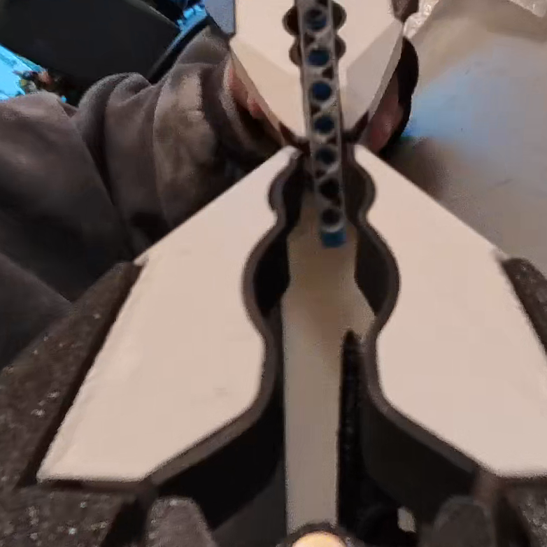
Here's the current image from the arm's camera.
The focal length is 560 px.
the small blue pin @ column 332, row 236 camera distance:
14.9 centimetres.
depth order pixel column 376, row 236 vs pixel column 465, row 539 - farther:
Pixel column 376, row 236.
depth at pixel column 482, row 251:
9.4 centimetres.
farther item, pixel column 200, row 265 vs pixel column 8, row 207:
Pixel column 8, row 207.
